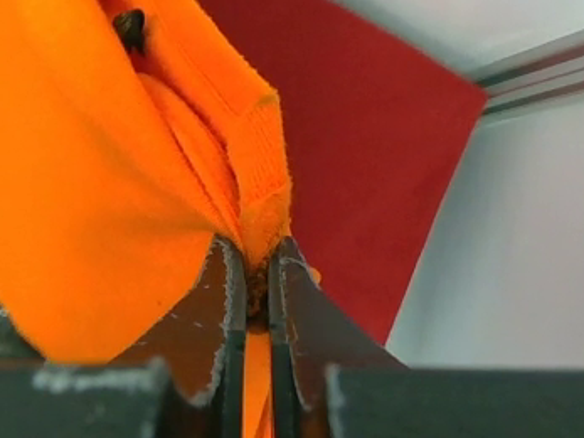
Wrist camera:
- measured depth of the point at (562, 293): 370 mm
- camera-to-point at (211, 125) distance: 147 mm
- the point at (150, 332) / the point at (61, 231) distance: 115 mm
